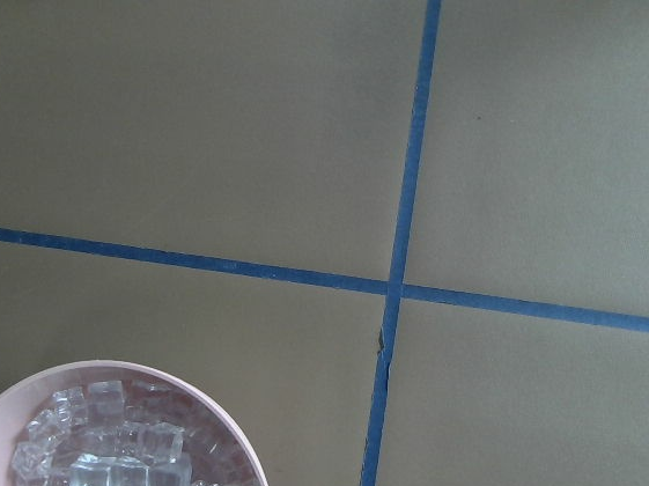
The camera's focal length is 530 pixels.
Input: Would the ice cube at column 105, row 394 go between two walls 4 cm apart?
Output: Yes.
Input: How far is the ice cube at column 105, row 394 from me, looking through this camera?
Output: In this image, the depth of the ice cube at column 105, row 394 is roughly 350 mm.
